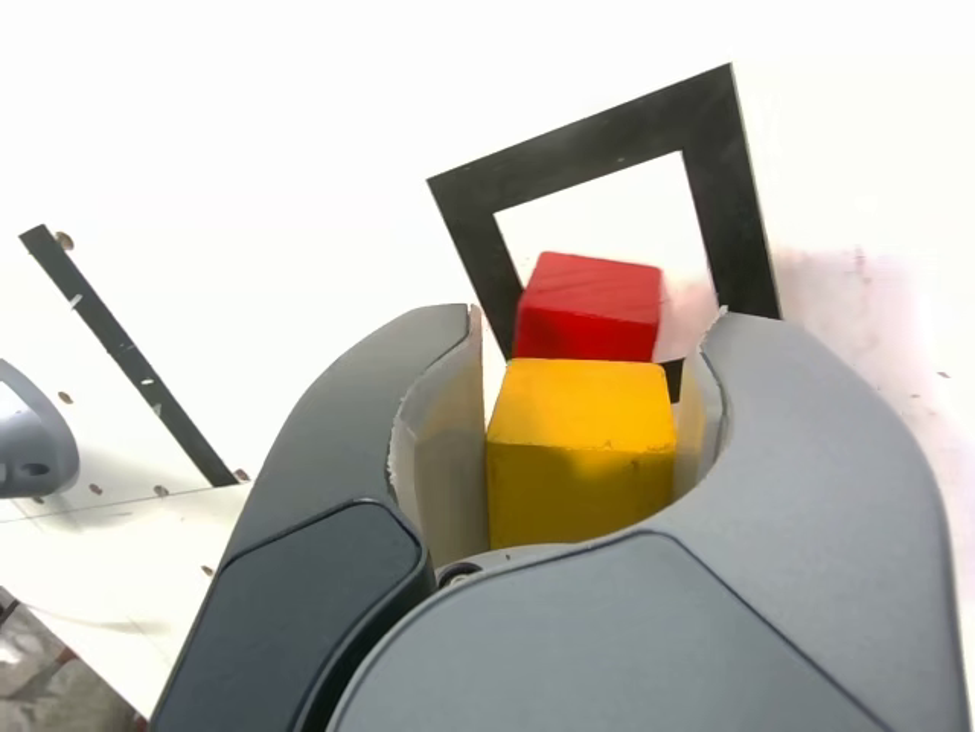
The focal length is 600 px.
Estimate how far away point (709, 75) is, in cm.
16.3
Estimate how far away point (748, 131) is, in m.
0.168
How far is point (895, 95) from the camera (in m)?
0.155
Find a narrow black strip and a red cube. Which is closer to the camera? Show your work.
Narrow black strip: pixel (105, 334), depth: about 27.9 cm
Red cube: pixel (587, 305), depth: about 17.2 cm
Compare the depths: 17.2 < 27.9
Answer: red cube
